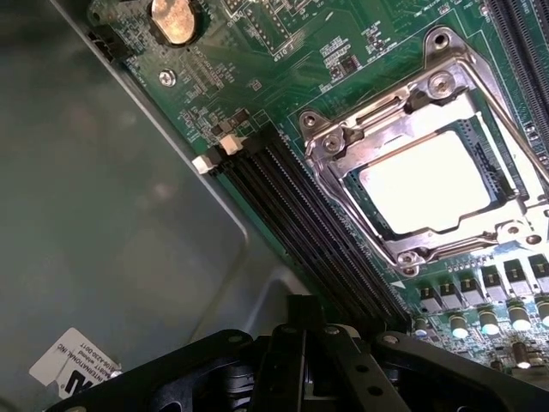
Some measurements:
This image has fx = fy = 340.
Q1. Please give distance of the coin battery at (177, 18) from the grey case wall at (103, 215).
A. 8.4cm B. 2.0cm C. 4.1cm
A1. A.

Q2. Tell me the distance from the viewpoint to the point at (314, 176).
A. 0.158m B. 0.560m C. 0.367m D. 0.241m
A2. A.

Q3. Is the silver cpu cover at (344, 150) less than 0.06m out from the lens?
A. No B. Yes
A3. A.

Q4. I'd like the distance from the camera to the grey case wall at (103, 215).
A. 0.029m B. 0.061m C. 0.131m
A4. C.

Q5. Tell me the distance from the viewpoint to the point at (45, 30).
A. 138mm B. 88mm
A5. A.

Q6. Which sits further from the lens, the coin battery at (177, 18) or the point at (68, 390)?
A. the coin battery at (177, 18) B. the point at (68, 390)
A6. A.

